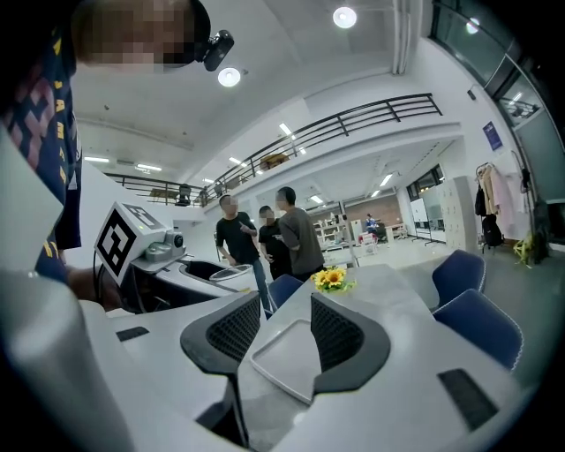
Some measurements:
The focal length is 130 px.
(1) Would you say the spot at pixel column 253, row 164 is behind the spot at pixel column 287, row 172, depth-wise, from the camera's view?
Solution: yes
(2) Distance of the spot at pixel column 173, row 175 from the lens (metres)?
Solution: Approximately 5.53 m.
(3) The spot at pixel column 320, row 170 vs the spot at pixel column 189, row 187: is the first one nearer the camera?
Solution: yes
(4) I'm trying to tell which is farther from the camera, the spot at pixel column 303, row 146 or the spot at pixel column 328, row 139.
Solution: I think the spot at pixel column 303, row 146.
(5) How far are the spot at pixel column 173, row 175 and the spot at pixel column 189, row 187 from each other (metres)?
Solution: Somewhere around 2.72 m.
